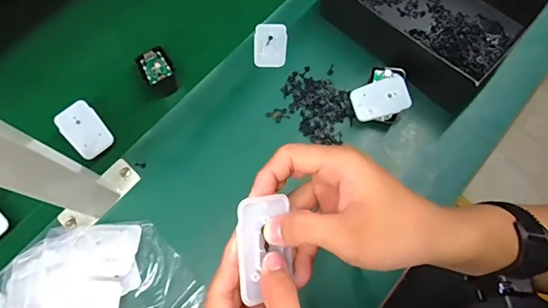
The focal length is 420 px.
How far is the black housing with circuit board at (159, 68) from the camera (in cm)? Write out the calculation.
Edges: (146, 50), (171, 94)
Physical span ≈ 6.8 cm
Span in pixels = sqrt((171 - 146)^2 + (94 - 50)^2) = 51 px
Distance = focal length * physical span / span in pixels = 420 * 6.8 / 51 = 56.0 cm
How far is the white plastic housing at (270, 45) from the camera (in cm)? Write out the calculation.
Edges: (270, 23), (270, 68)
Physical span ≈ 6.1 cm
Span in pixels = 68 - 23 = 45 px
Distance = focal length * physical span / span in pixels = 420 * 6.1 / 45 = 56.9 cm
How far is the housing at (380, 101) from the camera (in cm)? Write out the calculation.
Edges: (353, 109), (408, 90)
Physical span ≈ 7.2 cm
Span in pixels = sqrt((408 - 353)^2 + (109 - 90)^2) = 58 px
Distance = focal length * physical span / span in pixels = 420 * 7.2 / 58 = 52.1 cm
